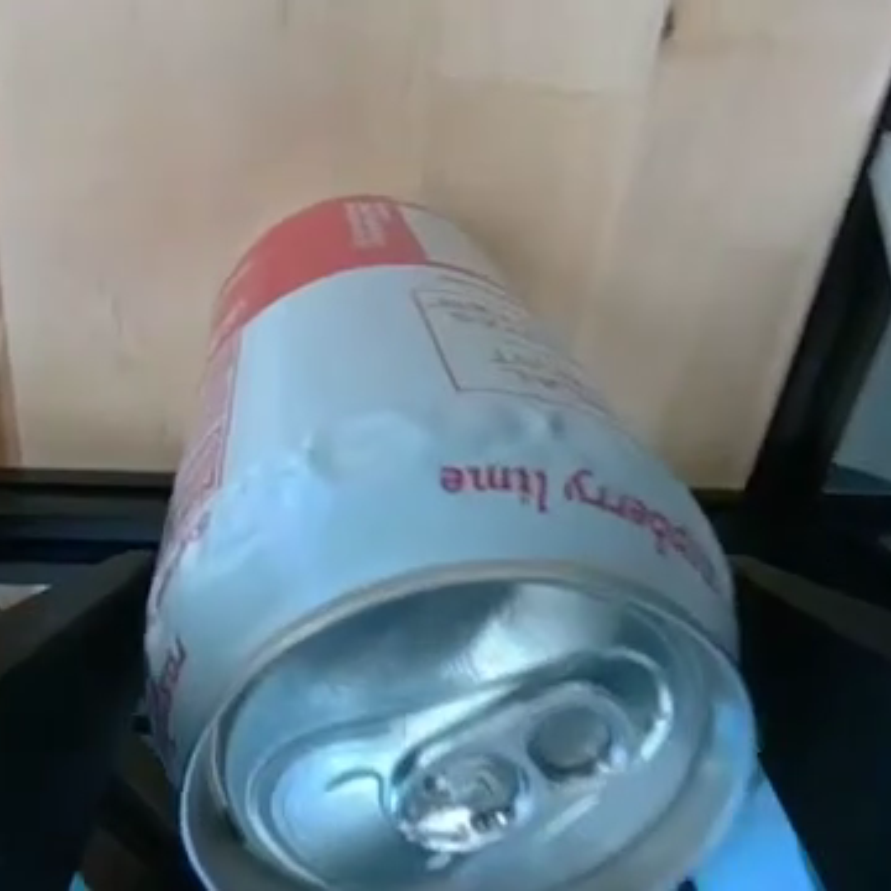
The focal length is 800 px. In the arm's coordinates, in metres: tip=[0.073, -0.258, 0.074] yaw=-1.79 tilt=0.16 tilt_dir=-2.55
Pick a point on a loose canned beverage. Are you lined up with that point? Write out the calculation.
Loose canned beverage: at (434, 570)
Where the gripper would land: (440, 591)
Offset right in the picture ≈ -0.008 m
Offset up in the picture ≈ 0.026 m
Picture right, in the arm's axes = (cos(yaw), sin(yaw)) = (cos(-1.79), sin(-1.79)) = (-0.217, -0.976)
Picture up, in the arm's axes = (-sin(yaw), cos(yaw)) = (0.976, -0.217)
Move = offset right × picture right + offset up × picture up = -0.008 × (-0.217, -0.976) + 0.026 × (0.976, -0.217) = (0.027, 0.002) m
New position = tip + move = (0.073, -0.258) + (0.027, 0.002) = (0.100, -0.256) m
Distance to move = √(0.027² + 0.002²) = 0.027 m
Lined up (within 0.02 m)? 0.027 ≥ 0.02, so no
